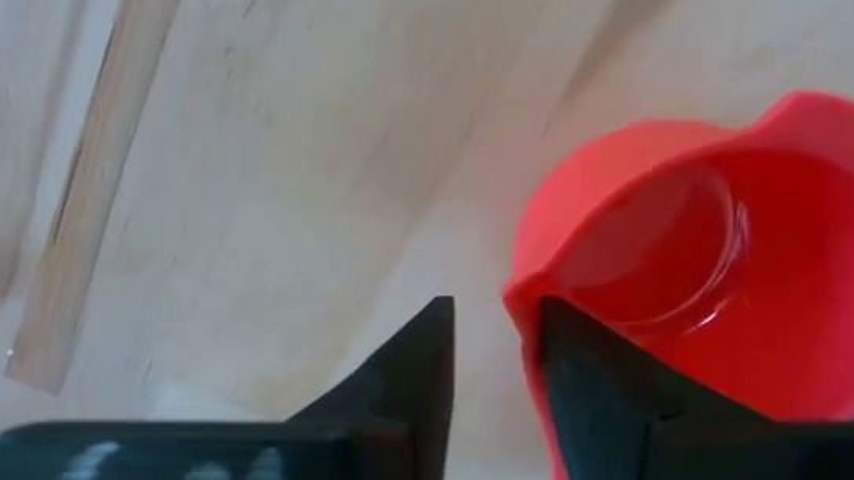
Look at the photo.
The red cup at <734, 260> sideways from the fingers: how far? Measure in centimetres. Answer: Right: 7 centimeters
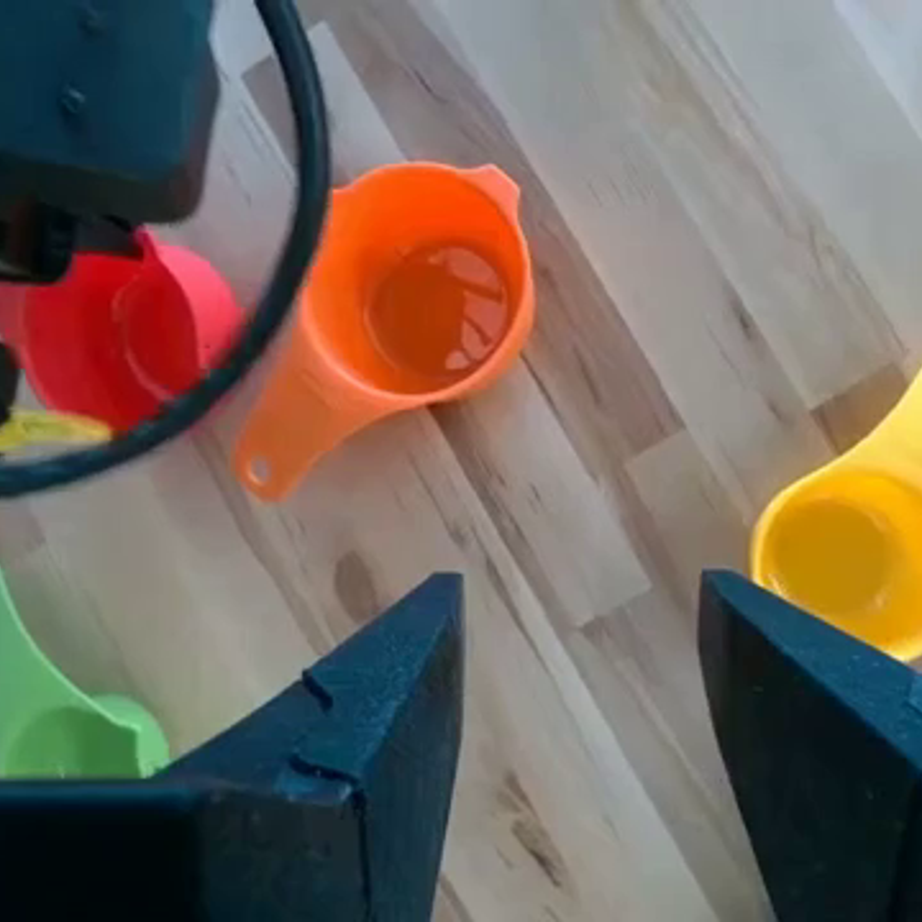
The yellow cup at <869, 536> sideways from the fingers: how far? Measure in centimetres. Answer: Right: 13 centimeters
